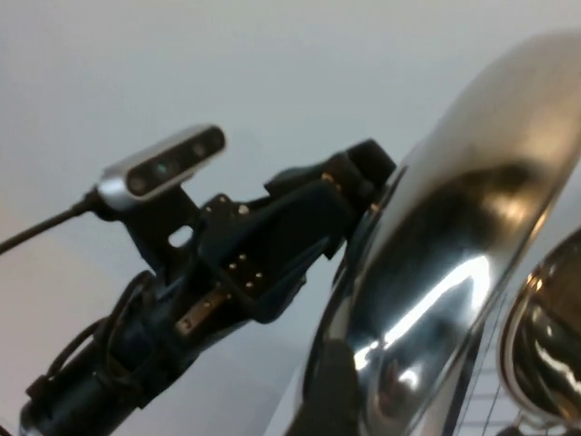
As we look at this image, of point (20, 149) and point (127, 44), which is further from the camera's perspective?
point (20, 149)

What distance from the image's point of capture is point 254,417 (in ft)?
5.082

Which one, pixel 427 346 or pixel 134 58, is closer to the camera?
pixel 427 346

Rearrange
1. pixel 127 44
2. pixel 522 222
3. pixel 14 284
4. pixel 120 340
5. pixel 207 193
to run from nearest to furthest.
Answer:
pixel 522 222, pixel 120 340, pixel 127 44, pixel 207 193, pixel 14 284

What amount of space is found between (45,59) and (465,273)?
88.5 centimetres

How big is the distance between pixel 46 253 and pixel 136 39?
575 millimetres

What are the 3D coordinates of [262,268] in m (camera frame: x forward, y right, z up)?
(0.249, -0.013, -0.023)

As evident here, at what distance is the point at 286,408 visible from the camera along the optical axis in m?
1.253

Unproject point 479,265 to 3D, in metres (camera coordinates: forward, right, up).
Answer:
(0.157, 0.052, -0.013)

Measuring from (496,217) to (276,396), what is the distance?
4.956 ft

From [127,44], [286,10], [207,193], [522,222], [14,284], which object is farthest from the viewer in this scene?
[14,284]

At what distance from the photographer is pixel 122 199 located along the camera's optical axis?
0.946 ft

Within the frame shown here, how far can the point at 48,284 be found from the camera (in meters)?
1.167

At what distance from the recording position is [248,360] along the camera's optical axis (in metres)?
1.511

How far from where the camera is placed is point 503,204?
6.27 inches

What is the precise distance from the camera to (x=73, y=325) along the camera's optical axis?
118.5 cm

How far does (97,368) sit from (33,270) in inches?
35.43

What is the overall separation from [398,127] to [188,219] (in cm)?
42.5

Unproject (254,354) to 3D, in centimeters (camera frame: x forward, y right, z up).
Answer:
(146.7, -9.3, -35.6)

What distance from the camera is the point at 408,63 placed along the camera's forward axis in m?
0.614

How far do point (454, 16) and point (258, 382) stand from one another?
1.238m

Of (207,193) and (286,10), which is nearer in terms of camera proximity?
(286,10)

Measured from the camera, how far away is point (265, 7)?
0.653 m
